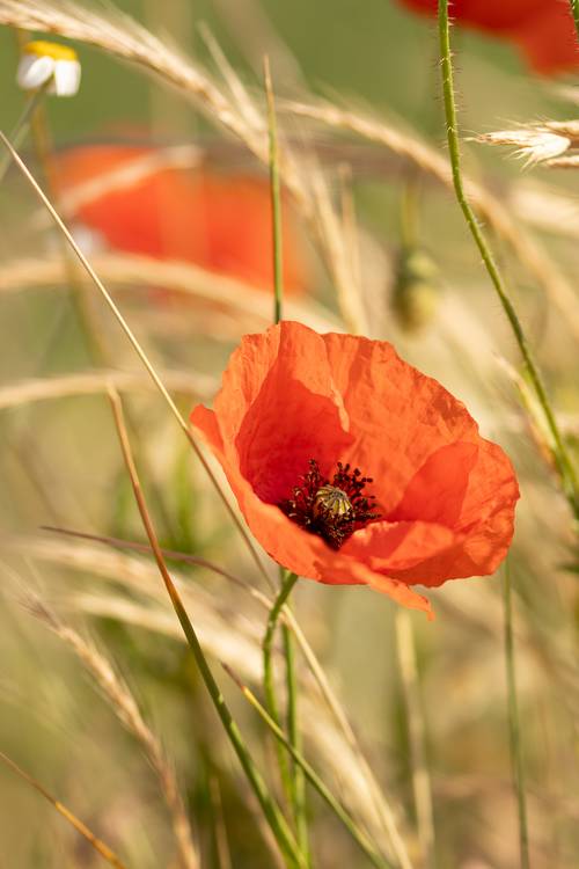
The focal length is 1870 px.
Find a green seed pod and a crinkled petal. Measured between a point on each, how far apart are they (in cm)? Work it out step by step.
Green seed pod: pixel (415, 289), depth ~ 49.2 cm
Crinkled petal: pixel (295, 538), depth ~ 31.1 cm
Difference in the image plane ~ 6.4 cm
Depth difference = 49.2 - 31.1 = 18.1 cm
Straight-line distance = sqrt(difference in the image plane**2 + depth difference**2) = sqrt(6.4**2 + 18.1**2) = 19.2 cm
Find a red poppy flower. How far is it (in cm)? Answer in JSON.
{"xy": [358, 464], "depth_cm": 36.8}
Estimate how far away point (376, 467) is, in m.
0.359
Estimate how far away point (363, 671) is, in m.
0.673
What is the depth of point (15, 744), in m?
0.600
